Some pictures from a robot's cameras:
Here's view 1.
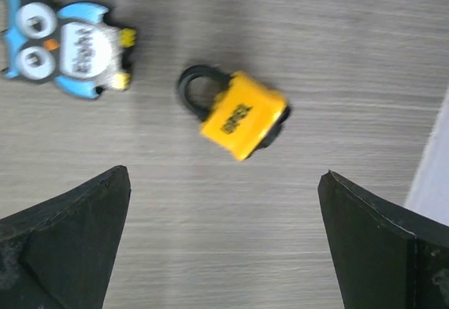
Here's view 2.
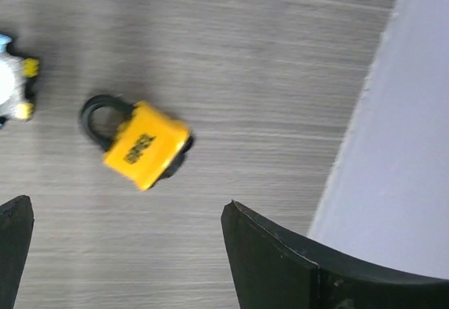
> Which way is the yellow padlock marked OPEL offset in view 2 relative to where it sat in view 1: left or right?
left
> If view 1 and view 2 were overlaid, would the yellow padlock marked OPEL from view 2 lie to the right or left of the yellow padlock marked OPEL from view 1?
left
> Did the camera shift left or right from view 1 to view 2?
right
